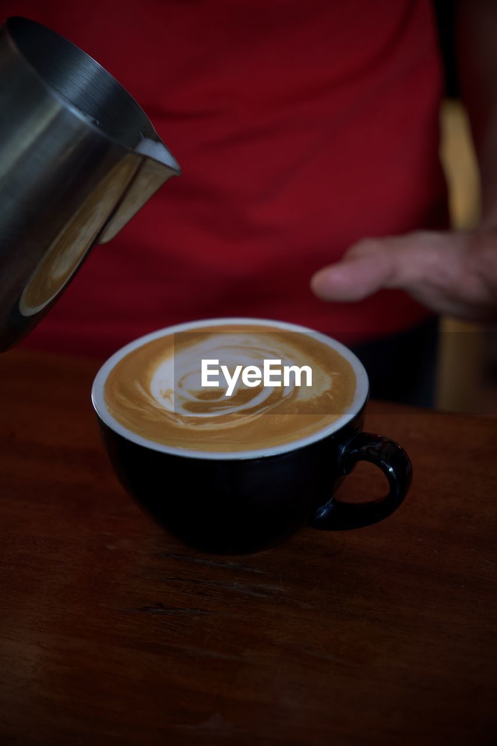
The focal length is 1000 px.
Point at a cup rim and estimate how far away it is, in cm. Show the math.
Position in the image: (230, 455)
Endpoints: (91, 394), (369, 390)
Size in the image = √((369 − 91)² + (394 − 390)²) = 278 px
Actual size ≈ 10.6 cm
Distance from the camera = focal length × actual size / size in the image = 1000 × 10.6 / 278 = 38.1 cm
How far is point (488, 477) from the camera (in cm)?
44.3
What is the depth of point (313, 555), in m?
0.399
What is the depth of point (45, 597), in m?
0.381
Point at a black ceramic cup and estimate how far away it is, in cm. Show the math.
Position in the image: (253, 477)
Endpoints: (112, 464), (409, 477)
Size in the image = √((409 − 112)² + (477 − 464)²) = 297 px
Actual size ≈ 11.1 cm
Distance from the camera = focal length × actual size / size in the image = 1000 × 11.1 / 297 = 37.4 cm
